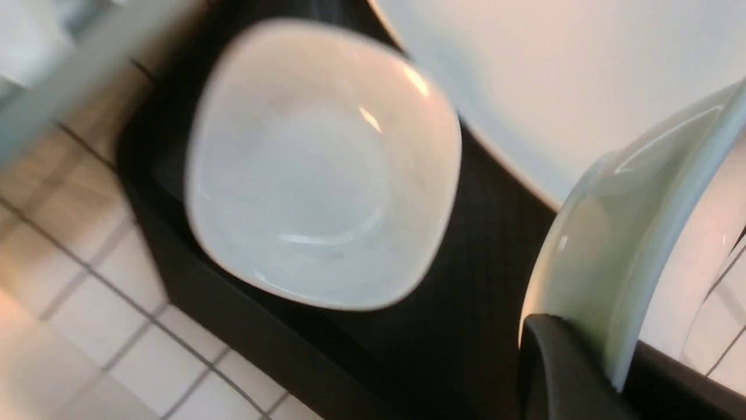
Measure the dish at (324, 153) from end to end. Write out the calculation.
Physical span ≈ 12.5 cm
Edges: (285, 298), (358, 36)
Span in pixels = sqrt((358 - 285)^2 + (298 - 36)^2) = 272 px
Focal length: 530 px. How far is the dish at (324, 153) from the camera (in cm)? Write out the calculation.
Distance from the camera = focal length * physical span / span in pixels = 530 * 12.5 / 272 = 24.4 cm
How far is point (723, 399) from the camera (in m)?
0.08
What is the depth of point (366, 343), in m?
0.28
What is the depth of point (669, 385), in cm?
8.8
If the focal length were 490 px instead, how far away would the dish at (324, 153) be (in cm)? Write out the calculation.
Distance from the camera = focal length * physical span / span in pixels = 490 * 12.5 / 272 = 22.5 cm
